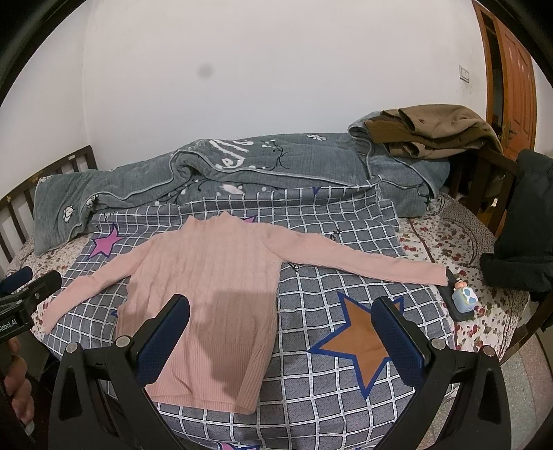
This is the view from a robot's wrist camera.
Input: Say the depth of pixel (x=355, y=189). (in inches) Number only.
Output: 23.7
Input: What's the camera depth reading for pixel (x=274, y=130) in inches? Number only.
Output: 35.2
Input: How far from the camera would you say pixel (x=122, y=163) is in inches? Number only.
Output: 37.6
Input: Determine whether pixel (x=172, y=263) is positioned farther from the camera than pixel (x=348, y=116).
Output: no
